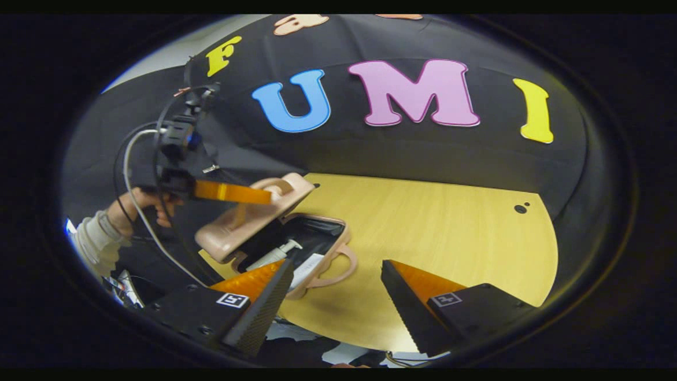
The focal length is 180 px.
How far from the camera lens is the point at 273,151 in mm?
767

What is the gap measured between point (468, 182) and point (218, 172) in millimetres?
1176

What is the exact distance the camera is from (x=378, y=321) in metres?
0.265

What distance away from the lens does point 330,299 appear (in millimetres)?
343

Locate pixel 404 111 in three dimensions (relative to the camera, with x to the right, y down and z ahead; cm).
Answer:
(22.6, -31.0, 49.9)

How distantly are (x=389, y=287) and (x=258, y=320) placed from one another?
0.347 ft

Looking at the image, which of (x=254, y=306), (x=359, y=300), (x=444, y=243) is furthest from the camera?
(x=444, y=243)

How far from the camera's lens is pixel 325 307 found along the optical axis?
1.058 ft

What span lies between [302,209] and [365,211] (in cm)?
26.1

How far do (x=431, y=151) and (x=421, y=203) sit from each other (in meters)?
0.226

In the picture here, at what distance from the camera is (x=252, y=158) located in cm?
75.9

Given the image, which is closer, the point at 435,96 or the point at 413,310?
the point at 413,310

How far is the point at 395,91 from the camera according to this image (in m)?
0.452

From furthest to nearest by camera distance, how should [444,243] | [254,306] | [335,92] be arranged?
[335,92] → [444,243] → [254,306]

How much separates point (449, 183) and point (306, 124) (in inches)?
26.19

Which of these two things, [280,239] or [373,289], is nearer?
[373,289]

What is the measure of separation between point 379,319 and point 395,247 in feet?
0.808

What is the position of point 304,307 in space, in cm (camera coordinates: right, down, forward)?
(-8.1, 32.1, 32.8)

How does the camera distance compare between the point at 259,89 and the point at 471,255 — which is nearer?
the point at 471,255

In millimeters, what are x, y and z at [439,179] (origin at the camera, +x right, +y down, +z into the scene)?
(426, -62, 643)

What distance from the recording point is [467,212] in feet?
1.637

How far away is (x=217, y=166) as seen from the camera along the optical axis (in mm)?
716

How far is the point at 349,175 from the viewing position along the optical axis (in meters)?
0.850
